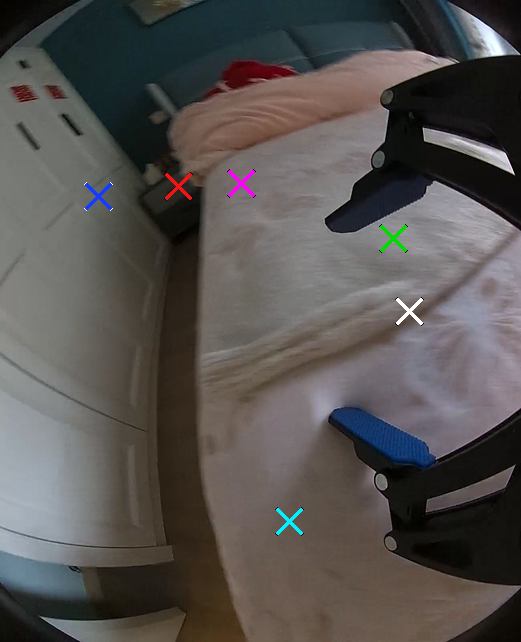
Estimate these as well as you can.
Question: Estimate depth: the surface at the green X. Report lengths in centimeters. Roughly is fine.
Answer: 14cm

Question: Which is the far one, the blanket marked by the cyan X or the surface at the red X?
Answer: the surface at the red X

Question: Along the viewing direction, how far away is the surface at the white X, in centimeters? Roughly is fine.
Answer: 11cm

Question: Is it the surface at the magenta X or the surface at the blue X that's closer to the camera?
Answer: the surface at the magenta X

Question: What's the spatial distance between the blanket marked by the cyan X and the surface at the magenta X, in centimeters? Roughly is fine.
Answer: 40cm

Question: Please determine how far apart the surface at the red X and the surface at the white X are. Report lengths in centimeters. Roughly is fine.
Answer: 149cm

